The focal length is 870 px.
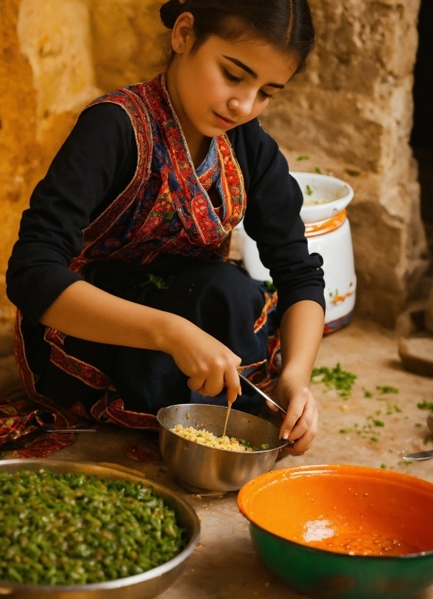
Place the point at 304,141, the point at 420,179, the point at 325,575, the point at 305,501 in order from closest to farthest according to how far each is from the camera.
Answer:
1. the point at 325,575
2. the point at 305,501
3. the point at 304,141
4. the point at 420,179

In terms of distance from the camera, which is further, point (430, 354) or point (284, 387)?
point (430, 354)

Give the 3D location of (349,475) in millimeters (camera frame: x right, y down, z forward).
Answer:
(327, 433, 2158)

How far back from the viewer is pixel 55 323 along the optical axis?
7.01ft

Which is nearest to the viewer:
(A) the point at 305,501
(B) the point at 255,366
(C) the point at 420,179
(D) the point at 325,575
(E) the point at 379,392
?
(D) the point at 325,575

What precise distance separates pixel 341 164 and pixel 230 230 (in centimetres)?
134

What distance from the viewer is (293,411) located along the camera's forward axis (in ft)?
7.23

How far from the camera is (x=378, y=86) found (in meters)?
3.63

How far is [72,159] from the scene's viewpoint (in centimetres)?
222

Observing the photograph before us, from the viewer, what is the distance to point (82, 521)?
1750mm

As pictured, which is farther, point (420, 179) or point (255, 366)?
point (420, 179)

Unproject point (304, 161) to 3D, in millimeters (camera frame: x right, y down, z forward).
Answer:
(388, -609, 3843)

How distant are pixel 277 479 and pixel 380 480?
0.25 metres

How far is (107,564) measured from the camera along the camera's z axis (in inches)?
65.4

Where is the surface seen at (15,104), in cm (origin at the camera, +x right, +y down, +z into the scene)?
(-75, -73, 325)

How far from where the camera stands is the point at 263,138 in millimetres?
2629

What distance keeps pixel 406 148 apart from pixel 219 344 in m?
2.19

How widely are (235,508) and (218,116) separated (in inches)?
40.0

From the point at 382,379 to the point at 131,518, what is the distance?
1.72 metres

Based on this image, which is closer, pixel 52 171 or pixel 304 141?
pixel 52 171

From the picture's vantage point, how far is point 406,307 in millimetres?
3885

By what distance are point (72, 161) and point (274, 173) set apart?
690mm

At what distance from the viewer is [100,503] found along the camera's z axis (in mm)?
1810
